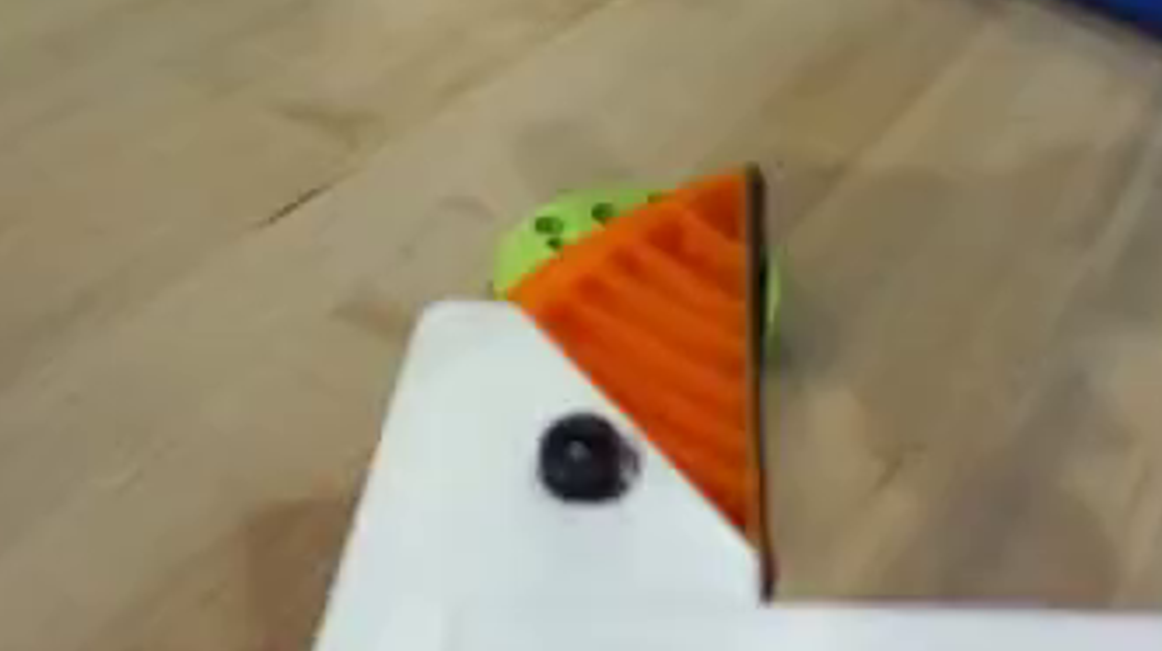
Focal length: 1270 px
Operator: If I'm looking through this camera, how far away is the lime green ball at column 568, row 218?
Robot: 40.4 cm
